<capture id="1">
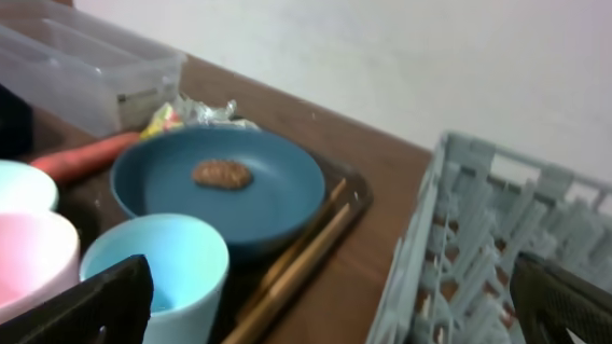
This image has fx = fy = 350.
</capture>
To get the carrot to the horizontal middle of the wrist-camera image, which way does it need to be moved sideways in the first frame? right
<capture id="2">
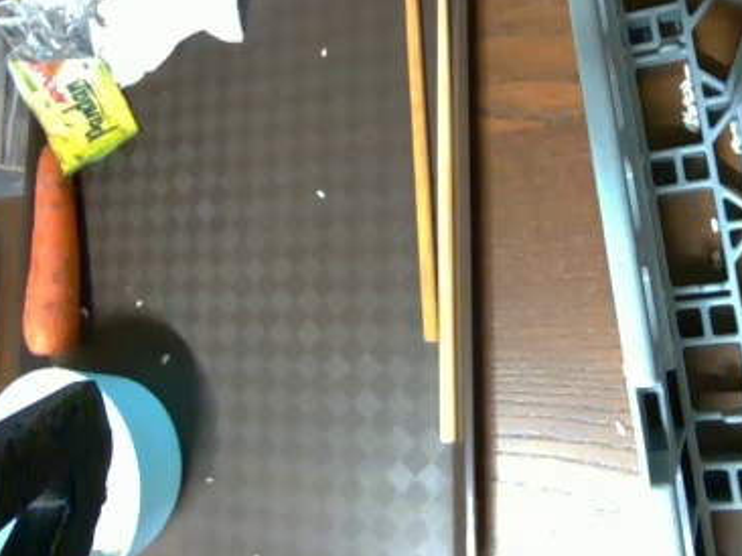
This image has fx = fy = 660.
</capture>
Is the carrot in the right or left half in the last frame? left
